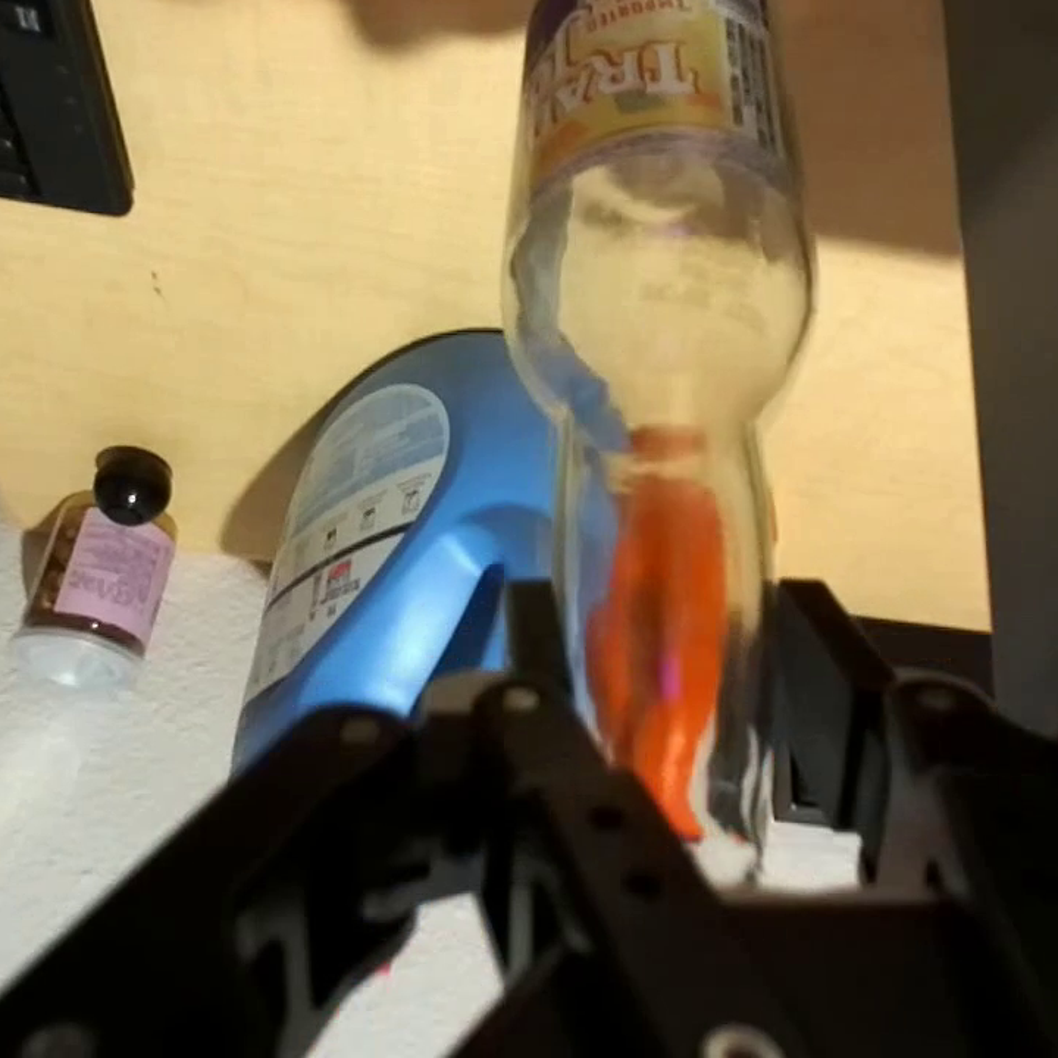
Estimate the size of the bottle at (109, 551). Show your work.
Physical size: about 16.7 cm
Opposite edges: (65, 686), (143, 450)
Size in pixels = sqrt((143 - 65)^2 + (686 - 450)^2) = 249 px
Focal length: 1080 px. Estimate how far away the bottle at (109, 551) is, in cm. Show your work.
Depth = focal length * physical size / size in pixels = 1080 * 16.7 / 249 = 72.4 cm
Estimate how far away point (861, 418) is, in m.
0.58
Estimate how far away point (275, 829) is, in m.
0.10
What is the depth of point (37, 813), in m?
0.72
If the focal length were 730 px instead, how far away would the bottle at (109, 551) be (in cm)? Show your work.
Depth = focal length * physical size / size in pixels = 730 * 16.7 / 249 = 49.0 cm
